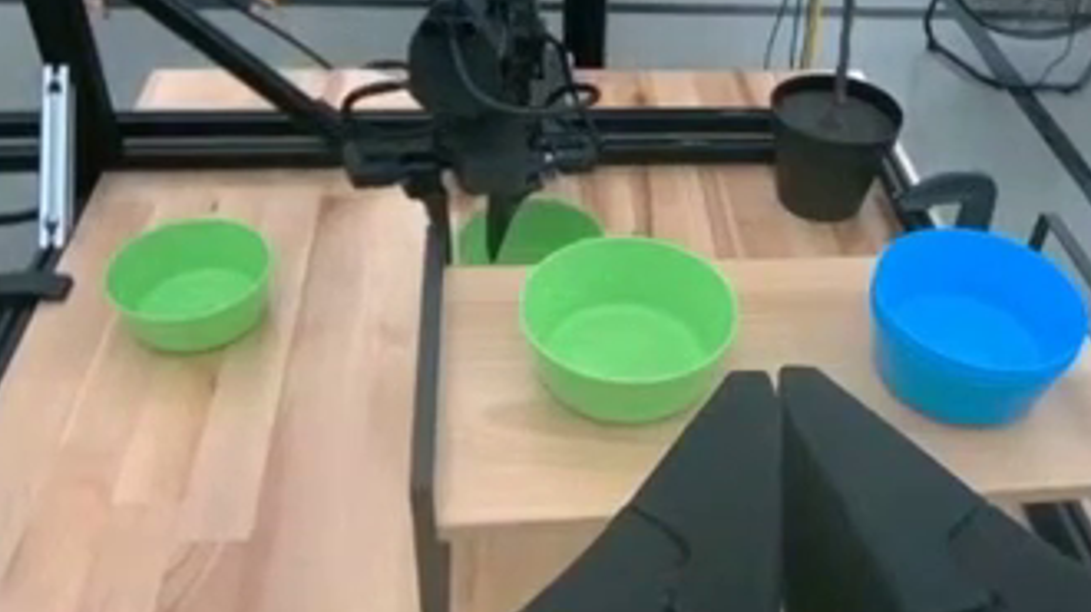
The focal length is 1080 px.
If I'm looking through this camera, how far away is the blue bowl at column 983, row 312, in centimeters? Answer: 62.8 cm, roughly.
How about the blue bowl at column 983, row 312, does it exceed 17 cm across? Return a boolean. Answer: false
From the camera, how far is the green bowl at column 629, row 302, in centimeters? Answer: It's roughly 63.1 cm from the lens.
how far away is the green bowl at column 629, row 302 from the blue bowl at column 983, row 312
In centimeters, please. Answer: I'd say 20.7 cm.
